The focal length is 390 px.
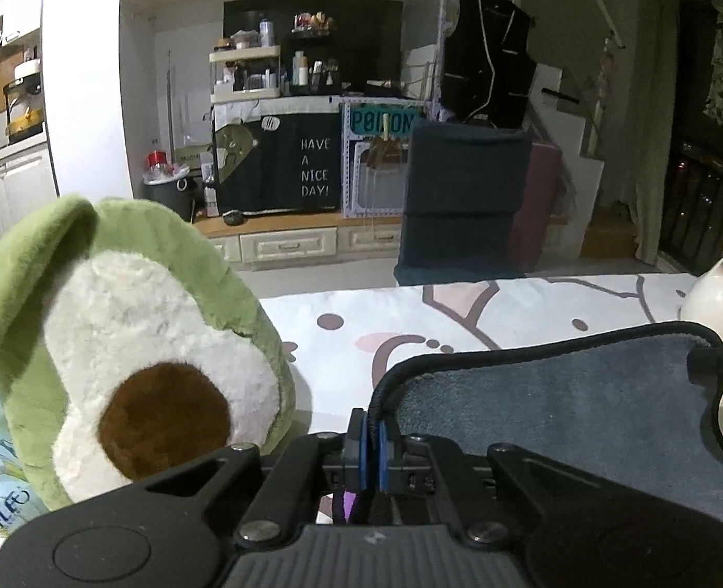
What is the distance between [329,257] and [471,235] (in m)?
1.021

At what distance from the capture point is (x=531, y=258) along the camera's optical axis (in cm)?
202.1

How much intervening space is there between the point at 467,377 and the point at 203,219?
6.492ft

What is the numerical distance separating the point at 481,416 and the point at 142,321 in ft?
0.552

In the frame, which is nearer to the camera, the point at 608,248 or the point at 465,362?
the point at 465,362

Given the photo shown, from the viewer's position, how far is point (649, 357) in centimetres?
19.1

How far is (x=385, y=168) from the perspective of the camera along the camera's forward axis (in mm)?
1819

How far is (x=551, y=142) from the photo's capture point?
185.0 cm

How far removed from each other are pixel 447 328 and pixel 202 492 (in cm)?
30.8

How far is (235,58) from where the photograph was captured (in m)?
1.484

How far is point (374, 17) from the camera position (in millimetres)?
1743

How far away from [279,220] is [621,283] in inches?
66.38

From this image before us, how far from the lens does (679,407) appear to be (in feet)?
0.581

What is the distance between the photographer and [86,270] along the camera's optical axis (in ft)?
0.502

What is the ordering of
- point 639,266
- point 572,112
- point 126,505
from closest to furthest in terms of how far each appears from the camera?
point 126,505
point 572,112
point 639,266

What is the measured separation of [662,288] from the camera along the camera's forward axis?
0.459m

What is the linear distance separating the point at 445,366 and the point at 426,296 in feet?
0.761

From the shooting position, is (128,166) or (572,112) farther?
(572,112)

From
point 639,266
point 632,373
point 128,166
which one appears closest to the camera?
point 632,373

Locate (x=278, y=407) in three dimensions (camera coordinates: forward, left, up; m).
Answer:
(0.213, 0.048, -0.065)

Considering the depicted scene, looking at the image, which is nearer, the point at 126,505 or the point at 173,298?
the point at 126,505

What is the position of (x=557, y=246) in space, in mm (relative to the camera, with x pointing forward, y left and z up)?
(2261, -1253, 330)

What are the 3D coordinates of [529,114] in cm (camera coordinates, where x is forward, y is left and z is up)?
(174.7, -86.5, 96.5)
